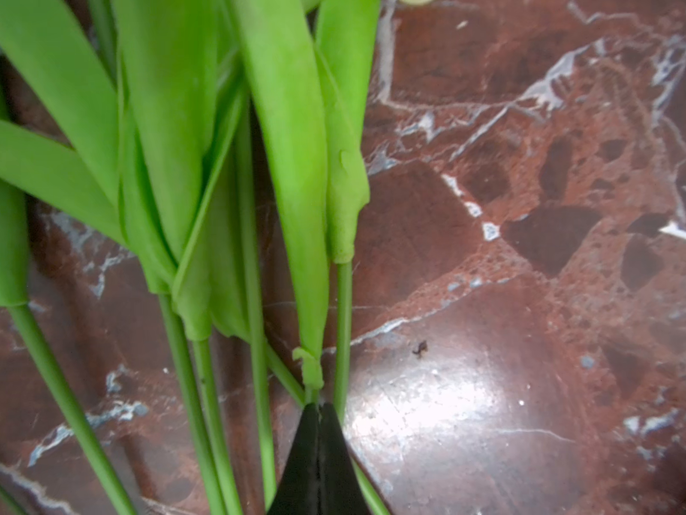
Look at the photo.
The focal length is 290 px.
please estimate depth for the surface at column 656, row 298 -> 11.2 cm
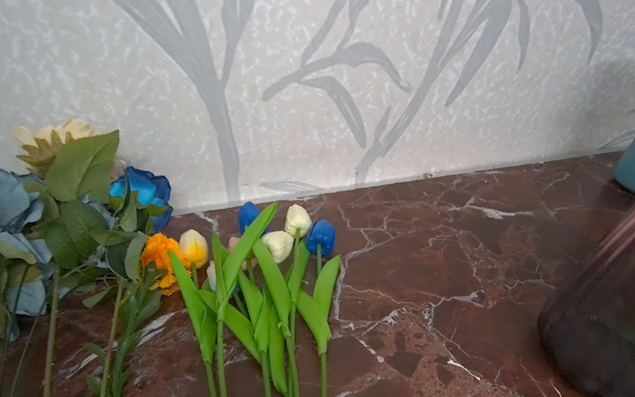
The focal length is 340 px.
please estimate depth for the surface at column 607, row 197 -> 50.9 cm
